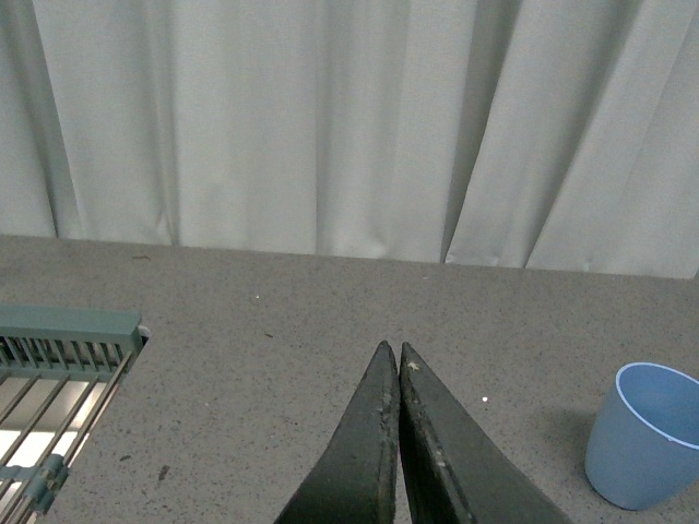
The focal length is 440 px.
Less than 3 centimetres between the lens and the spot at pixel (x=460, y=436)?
no
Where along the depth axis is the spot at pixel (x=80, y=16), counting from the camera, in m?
about 0.511 metres
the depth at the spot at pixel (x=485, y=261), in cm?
about 67.2 centimetres
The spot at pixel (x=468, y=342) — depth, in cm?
about 52.1 centimetres
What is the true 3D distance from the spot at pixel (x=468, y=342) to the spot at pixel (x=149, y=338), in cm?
about 37.4 centimetres
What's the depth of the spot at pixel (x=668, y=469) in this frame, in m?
about 0.309 metres
